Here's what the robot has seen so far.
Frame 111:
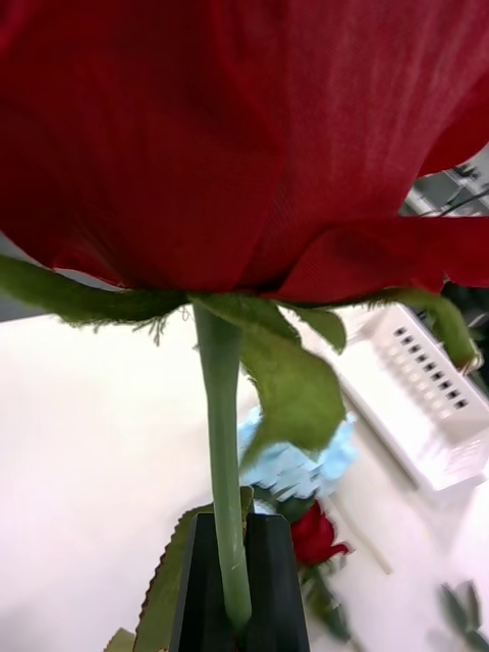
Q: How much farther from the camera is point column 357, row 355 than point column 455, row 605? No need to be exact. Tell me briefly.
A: Close to 0.30 m.
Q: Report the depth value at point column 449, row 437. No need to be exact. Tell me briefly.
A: Depth: 0.86 m.
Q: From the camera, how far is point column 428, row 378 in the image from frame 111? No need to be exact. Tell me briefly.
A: It's roughly 0.89 m from the lens.
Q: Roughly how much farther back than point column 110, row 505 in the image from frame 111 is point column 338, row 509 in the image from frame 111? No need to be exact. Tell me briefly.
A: Point column 338, row 509 in the image from frame 111 is 0.17 m farther back.
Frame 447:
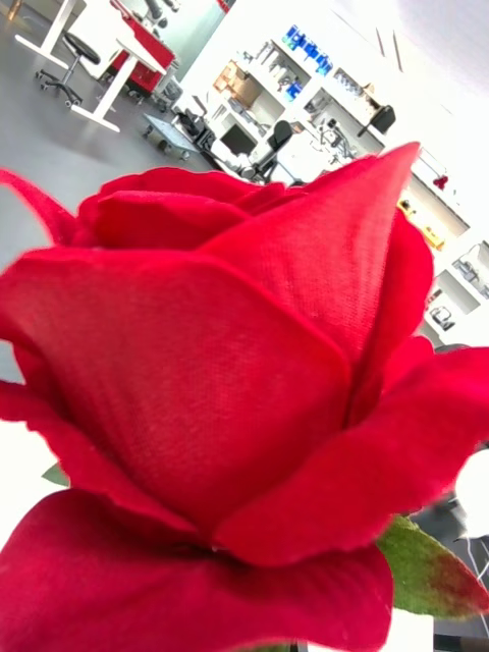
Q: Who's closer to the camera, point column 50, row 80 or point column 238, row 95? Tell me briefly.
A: Point column 50, row 80 sits closer.
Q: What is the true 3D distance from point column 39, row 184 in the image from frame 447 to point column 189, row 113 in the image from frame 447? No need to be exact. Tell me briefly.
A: About 1.14 m.
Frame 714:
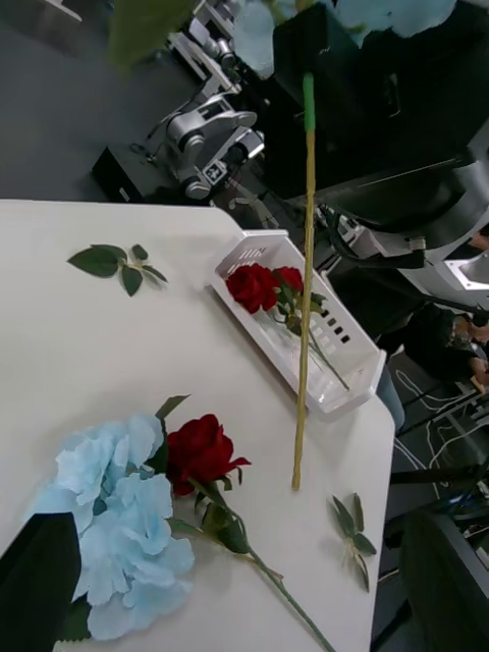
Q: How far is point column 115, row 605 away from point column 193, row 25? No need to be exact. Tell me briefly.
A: ~2.25 m
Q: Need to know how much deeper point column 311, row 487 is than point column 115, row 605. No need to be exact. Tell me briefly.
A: I'd say 0.31 m.
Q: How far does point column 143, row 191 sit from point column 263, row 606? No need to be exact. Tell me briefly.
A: I get 2.05 m.
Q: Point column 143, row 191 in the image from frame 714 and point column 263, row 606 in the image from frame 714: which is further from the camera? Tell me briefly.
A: Point column 143, row 191 in the image from frame 714 is deeper.
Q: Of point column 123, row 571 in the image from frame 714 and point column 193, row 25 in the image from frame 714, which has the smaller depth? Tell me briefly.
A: Closer: point column 123, row 571 in the image from frame 714
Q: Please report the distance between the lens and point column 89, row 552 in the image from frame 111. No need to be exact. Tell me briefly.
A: I'd estimate 0.38 m.
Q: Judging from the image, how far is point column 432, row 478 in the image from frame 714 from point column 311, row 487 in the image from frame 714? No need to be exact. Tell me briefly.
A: 0.95 m or so.
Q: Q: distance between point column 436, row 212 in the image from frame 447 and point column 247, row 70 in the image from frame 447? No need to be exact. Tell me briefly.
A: Roughly 3.38 m in a straight line.
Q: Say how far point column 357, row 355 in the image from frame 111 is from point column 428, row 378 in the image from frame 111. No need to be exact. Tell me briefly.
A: roughly 0.17 m
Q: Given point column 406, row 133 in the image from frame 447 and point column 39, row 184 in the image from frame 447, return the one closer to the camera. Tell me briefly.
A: Point column 39, row 184 in the image from frame 447 is nearer the lens.
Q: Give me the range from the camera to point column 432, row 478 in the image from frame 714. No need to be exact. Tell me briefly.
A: Close to 1.33 m.
